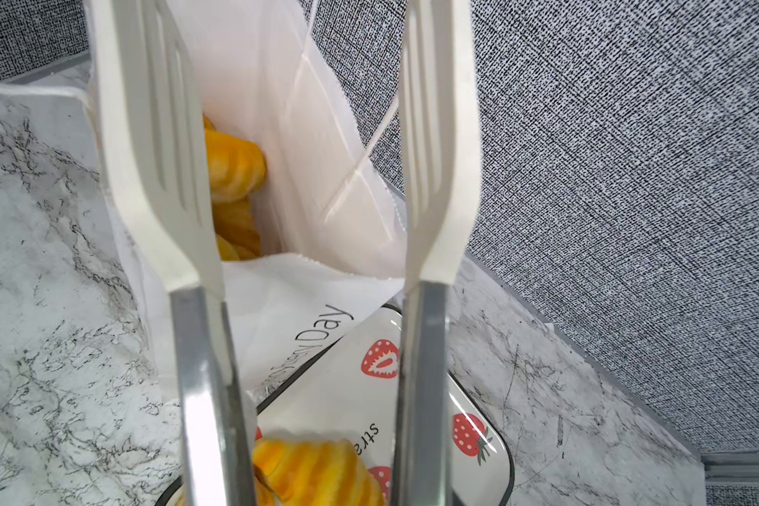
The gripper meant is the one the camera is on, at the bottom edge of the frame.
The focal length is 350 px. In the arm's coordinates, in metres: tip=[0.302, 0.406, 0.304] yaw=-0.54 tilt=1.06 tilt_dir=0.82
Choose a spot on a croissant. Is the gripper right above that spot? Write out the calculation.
Croissant: pixel (318, 478)
Going straight down, the gripper lands at: (350, 485)
Offset right in the picture ~ 0.073 m, ignoring height (the point only appears left of the landing spot because of the viewpoint)
Offset up in the picture ~ 0.020 m
Picture right, in the arm's axes = (cos(yaw), sin(yaw)) = (cos(-0.54), sin(-0.54)) = (0.858, -0.514)
Picture up, in the arm's axes = (-sin(yaw), cos(yaw)) = (0.514, 0.858)
Move = offset right * picture right + offset up * picture up = 0.073 * (0.858, -0.514) + 0.020 * (0.514, 0.858) = (0.073, -0.020) m
Target = tip + move = (0.302, 0.406) + (0.073, -0.020) = (0.375, 0.386) m
Distance to move = sqrt(0.073**2 + (-0.020)**2) = 0.076 m
Lined up (within 0.02 m)? 0.076 >= 0.02, so no
